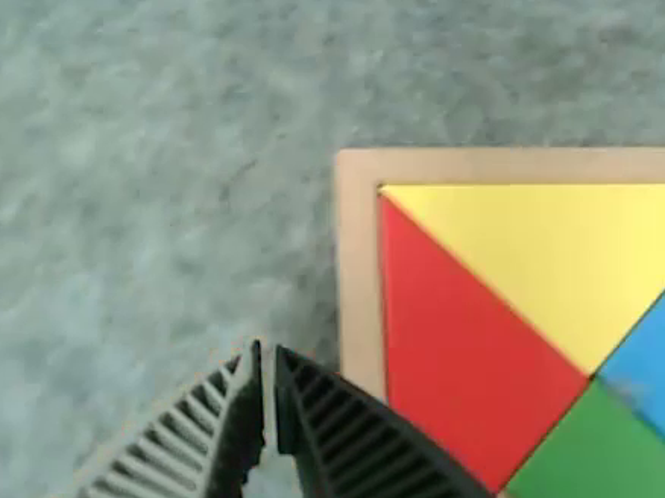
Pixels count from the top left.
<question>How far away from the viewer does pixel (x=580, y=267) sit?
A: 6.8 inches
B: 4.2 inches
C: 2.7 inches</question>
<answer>A</answer>
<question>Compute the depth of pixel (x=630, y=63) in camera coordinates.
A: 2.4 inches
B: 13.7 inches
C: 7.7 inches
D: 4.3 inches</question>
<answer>C</answer>
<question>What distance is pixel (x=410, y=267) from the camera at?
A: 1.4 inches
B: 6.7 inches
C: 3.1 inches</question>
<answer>B</answer>
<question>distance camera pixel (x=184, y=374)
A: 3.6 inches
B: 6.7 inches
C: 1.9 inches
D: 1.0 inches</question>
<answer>B</answer>
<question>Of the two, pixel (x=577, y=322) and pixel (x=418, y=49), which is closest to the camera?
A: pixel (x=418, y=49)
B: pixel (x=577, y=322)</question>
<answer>B</answer>
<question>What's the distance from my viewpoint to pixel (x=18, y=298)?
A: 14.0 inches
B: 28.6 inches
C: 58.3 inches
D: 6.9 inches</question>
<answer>D</answer>
